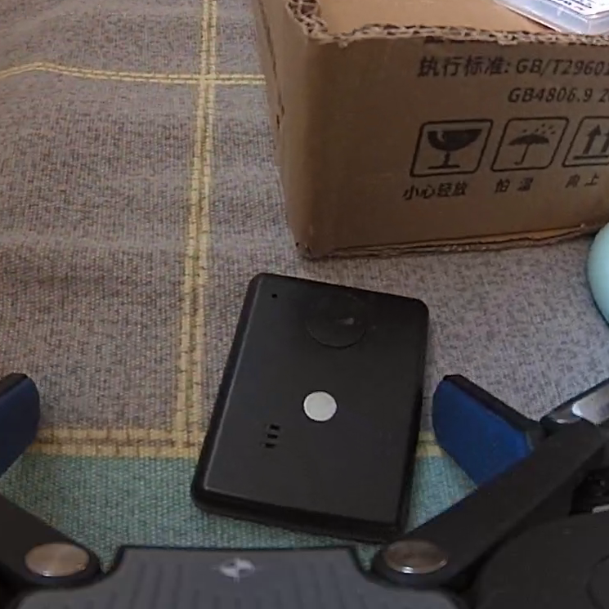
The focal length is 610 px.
the black power bank physical width:
50 millimetres.
distance camera to the cardboard box:
140 millimetres.
